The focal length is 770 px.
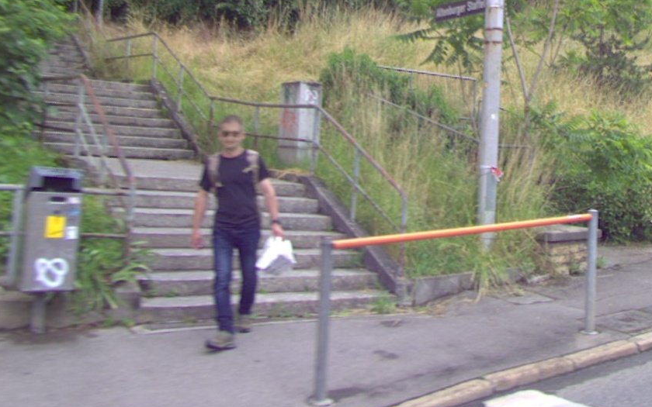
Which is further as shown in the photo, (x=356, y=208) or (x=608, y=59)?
(x=608, y=59)

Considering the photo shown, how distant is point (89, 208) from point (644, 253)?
667 centimetres

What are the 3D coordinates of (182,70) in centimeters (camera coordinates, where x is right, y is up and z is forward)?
(-238, 218, 1345)

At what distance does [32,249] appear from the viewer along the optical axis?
5.77 m

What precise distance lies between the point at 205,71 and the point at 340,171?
673 centimetres

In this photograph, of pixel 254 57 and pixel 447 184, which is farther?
pixel 254 57

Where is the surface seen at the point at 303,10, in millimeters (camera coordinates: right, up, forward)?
(-537, 4665, 19298)

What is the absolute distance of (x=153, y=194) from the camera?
27.0 feet

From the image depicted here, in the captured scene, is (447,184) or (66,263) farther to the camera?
(447,184)

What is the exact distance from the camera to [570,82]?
16562 mm

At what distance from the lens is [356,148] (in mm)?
8766

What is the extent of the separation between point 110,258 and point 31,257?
88 centimetres

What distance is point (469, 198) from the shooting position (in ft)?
29.5

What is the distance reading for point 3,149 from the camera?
24.9ft

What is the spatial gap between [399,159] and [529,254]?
7.71 ft

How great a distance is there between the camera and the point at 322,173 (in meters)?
9.41

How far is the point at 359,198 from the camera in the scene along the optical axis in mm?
8898

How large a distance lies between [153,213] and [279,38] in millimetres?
11615

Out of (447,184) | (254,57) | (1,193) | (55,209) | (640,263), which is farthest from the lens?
(254,57)

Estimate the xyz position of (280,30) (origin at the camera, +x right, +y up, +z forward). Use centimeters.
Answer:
(-104, 396, 1839)

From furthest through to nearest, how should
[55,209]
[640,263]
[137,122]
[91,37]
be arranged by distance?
[91,37], [137,122], [640,263], [55,209]

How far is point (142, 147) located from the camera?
1209cm

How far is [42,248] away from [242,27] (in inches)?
592
